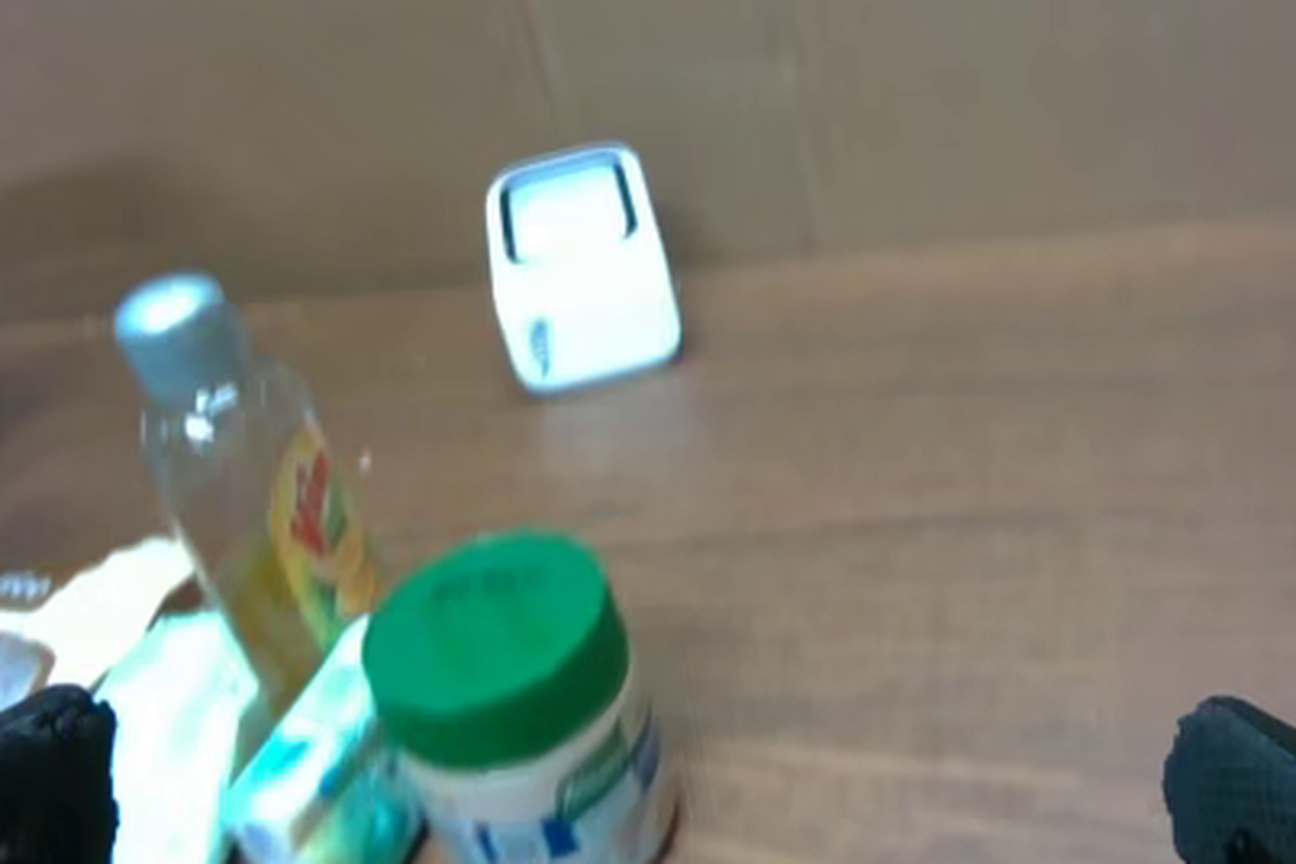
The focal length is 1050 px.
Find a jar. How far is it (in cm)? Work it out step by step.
Pixel: (514, 710)
Edge pixels: (405, 775), (640, 687)
Size in pixels = √((640 − 405)² + (775 − 687)²) = 251 px
Real size ≈ 6.2 cm
Depth = focal length × real size ÷ size in pixels = 1050 × 6.2 ÷ 251 = 25.9 cm
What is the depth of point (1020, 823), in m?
0.28
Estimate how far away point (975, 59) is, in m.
0.56
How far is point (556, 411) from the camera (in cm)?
53.9
